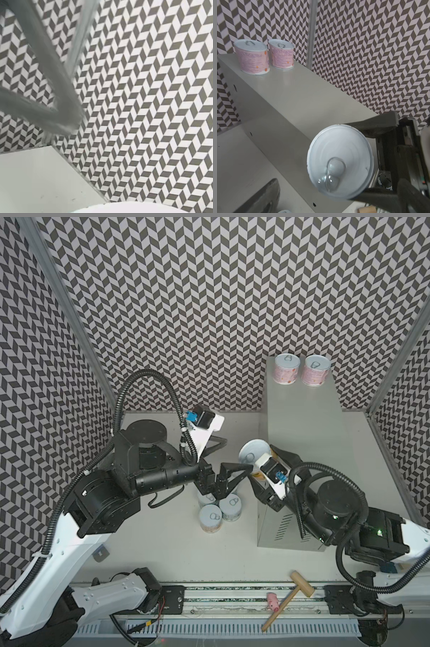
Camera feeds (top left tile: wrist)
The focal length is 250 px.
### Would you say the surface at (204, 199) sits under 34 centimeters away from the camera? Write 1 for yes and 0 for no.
0

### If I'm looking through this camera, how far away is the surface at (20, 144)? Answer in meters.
Looks like 0.892 meters.

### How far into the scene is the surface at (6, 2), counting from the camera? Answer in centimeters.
About 12.3 centimeters from the camera.

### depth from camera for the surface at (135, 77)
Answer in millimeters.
Roughly 761 millimeters from the viewpoint.

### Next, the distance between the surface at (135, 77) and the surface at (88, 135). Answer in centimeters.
I get 25.5 centimeters.

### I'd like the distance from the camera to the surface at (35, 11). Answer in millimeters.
126 millimeters or so.

